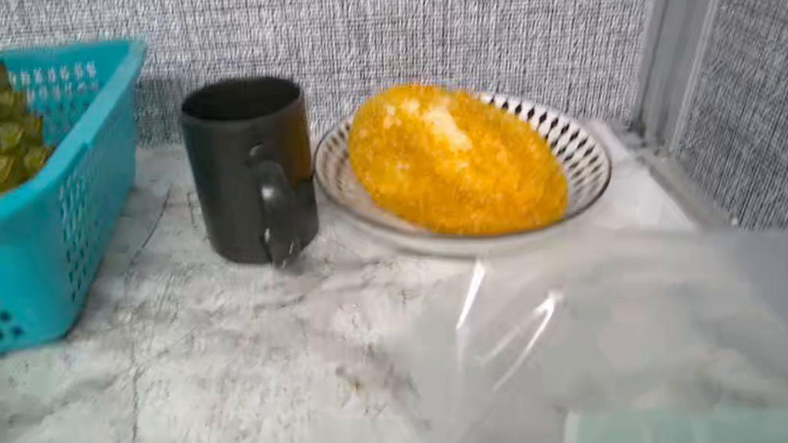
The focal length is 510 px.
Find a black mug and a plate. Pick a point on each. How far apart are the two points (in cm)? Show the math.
Black mug: pixel (273, 144), depth ≈ 30.8 cm
Plate: pixel (582, 156), depth ≈ 37.7 cm
Difference across the image ≈ 21.8 cm
Depth difference = 37.7 − 30.8 = 6.9 cm
Distance = √(difference across the image² + depth difference²) = √(21.8² + 6.9²) = 22.9 cm
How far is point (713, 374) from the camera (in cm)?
25.0
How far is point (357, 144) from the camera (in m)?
0.37
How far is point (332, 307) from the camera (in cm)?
31.0
